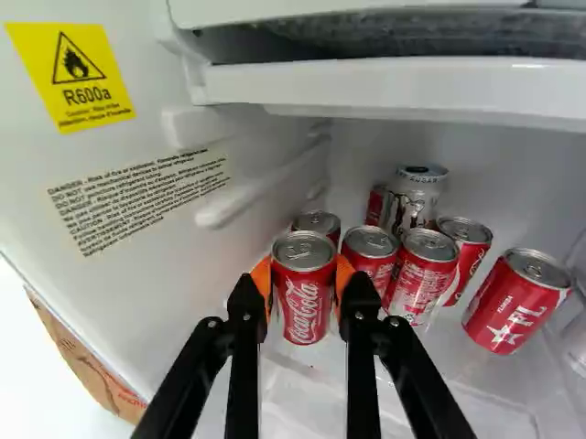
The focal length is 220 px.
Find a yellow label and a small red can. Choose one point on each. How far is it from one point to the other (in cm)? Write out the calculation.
Yellow label: pixel (68, 58), depth ≈ 7.2 cm
Small red can: pixel (369, 247), depth ≈ 21.8 cm
Offset across the image ≈ 16.8 cm
Depth offset = 21.8 - 7.2 = 14.6 cm
Total distance = sqrt(offset across the image^2 + depth offset^2) = sqrt(16.8^2 + 14.6^2) = 22.3 cm
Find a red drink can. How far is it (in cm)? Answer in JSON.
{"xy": [472, 237], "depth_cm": 23.0}
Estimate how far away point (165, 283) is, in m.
0.129
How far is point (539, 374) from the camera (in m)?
0.295
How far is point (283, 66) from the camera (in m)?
0.093
